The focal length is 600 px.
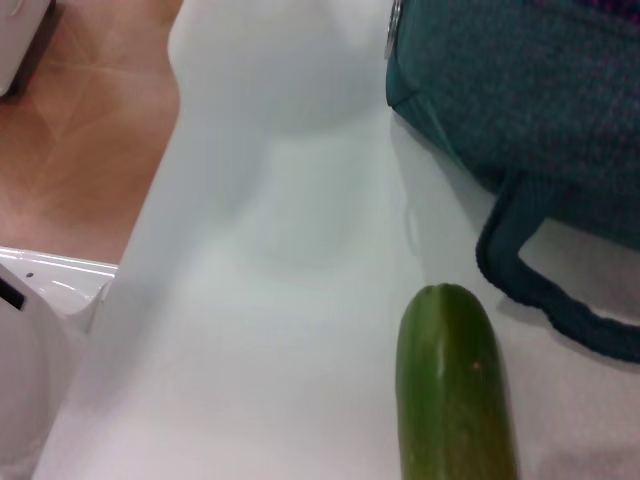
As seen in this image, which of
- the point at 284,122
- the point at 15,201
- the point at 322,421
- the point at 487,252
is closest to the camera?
the point at 487,252

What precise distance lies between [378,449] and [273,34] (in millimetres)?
222

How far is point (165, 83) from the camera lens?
1509mm

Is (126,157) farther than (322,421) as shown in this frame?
Yes

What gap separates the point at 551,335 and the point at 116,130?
4.500 feet

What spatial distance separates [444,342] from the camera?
211 mm

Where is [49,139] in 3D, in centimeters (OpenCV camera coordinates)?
(-65.9, -24.5, 145.4)

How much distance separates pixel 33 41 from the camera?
1559 mm

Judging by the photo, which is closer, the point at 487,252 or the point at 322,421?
the point at 487,252

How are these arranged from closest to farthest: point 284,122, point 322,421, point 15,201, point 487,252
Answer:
point 487,252, point 322,421, point 284,122, point 15,201

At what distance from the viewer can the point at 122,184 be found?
1388 mm

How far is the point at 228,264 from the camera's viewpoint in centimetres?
27.1

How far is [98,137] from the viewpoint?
144.7 cm

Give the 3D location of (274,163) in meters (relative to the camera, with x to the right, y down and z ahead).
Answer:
(-0.026, -0.039, 0.295)

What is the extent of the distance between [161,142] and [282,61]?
1177 millimetres

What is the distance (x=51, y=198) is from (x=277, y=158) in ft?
4.075

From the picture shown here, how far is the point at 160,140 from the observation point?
1.437 m

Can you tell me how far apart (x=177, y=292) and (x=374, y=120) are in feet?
0.418

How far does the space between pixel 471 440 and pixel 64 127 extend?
1.476 meters

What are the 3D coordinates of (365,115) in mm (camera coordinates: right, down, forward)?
(19, -64, 305)

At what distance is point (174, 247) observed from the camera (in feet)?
0.903

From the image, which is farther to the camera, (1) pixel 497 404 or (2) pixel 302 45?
(2) pixel 302 45

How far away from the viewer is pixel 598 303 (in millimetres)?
259
